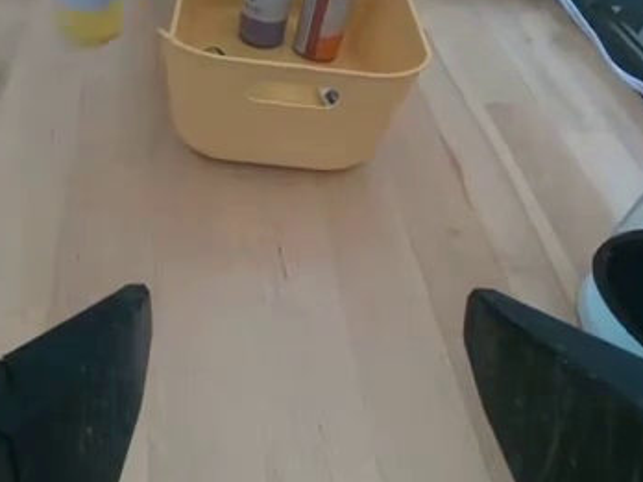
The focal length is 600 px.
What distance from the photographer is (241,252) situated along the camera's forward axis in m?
0.302

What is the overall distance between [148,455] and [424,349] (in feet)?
0.435

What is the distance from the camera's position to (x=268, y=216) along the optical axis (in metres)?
0.322

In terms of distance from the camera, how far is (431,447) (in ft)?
0.841

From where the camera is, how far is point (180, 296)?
276 millimetres

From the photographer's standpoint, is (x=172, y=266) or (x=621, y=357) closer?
(x=621, y=357)

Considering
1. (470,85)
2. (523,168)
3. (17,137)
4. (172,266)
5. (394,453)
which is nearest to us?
(394,453)

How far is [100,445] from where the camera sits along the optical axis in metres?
0.081

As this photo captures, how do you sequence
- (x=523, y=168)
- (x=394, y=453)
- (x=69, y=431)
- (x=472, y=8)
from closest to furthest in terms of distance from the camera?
(x=69, y=431)
(x=394, y=453)
(x=523, y=168)
(x=472, y=8)

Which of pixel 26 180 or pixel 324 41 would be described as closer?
pixel 26 180

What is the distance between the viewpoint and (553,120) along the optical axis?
1.449ft

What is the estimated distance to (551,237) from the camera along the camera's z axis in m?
0.360

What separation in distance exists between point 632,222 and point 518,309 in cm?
17.4

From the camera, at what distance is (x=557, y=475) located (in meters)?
0.085

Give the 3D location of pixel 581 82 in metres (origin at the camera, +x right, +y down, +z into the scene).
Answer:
(0.199, -0.124, 0.486)

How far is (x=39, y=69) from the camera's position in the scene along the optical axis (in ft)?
1.185

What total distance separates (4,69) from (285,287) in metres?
0.230

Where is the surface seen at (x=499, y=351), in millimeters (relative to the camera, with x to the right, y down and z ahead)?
(28, 17, 99)

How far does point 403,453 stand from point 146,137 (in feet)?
0.716

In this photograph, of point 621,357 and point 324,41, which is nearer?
point 621,357

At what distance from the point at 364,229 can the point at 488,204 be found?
8.4 centimetres

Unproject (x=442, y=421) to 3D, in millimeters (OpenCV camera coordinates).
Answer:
(51, 77, 266)

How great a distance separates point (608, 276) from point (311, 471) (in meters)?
0.147
